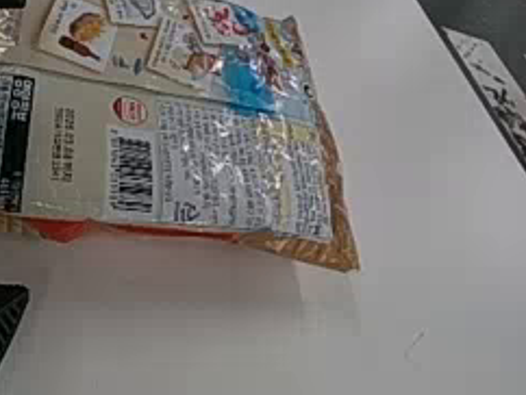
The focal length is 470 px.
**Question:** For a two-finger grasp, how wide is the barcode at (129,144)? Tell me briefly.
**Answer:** Around 16 mm, I'd say.

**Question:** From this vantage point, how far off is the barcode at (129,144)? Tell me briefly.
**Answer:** Roughly 194 mm from the viewpoint.

